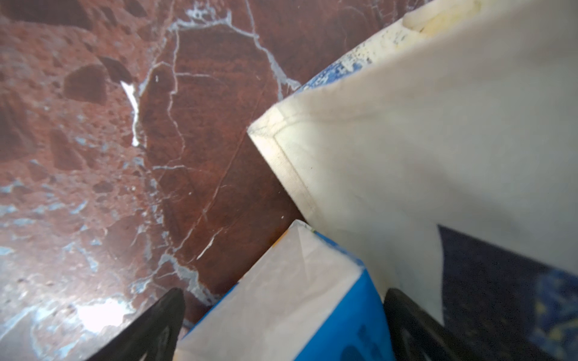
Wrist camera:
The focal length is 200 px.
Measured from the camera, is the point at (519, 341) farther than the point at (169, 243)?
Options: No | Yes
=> No
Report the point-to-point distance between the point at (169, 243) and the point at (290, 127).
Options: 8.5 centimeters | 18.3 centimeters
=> 8.5 centimeters
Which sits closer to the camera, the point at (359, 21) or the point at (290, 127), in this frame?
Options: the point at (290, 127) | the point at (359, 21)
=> the point at (290, 127)
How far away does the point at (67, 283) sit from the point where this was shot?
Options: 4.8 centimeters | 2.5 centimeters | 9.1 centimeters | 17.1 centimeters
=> 9.1 centimeters
